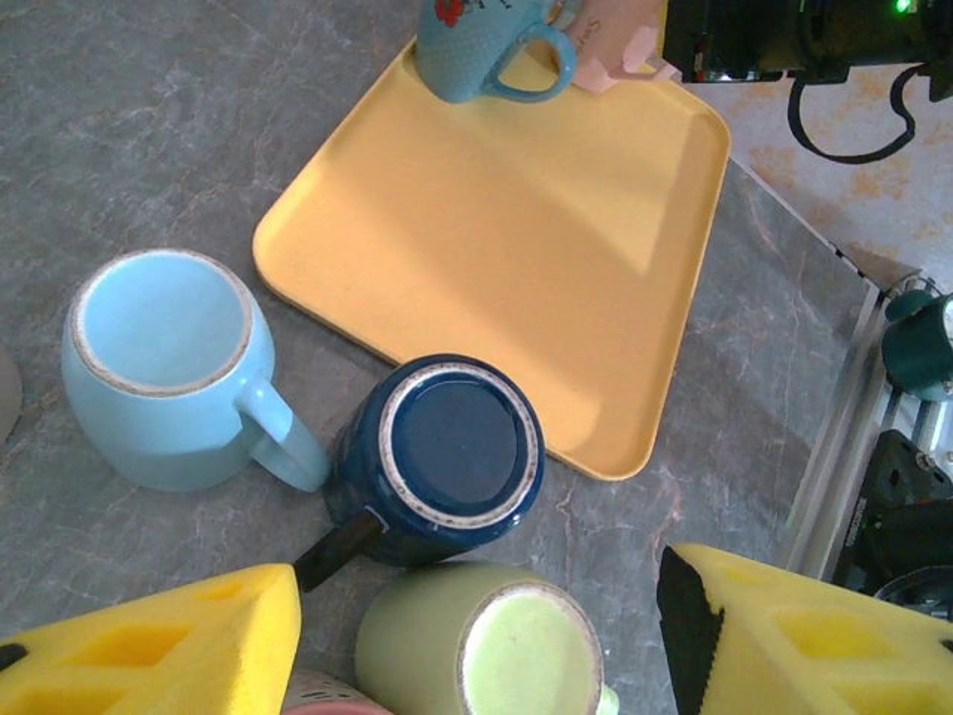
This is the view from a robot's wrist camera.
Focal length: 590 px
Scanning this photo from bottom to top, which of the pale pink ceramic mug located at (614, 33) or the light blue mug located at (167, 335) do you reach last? the pale pink ceramic mug
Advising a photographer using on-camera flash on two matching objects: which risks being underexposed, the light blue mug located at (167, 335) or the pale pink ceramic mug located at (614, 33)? the pale pink ceramic mug
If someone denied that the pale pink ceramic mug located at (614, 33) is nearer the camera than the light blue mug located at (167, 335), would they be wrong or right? right
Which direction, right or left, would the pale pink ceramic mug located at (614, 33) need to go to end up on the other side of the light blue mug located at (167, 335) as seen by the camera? left
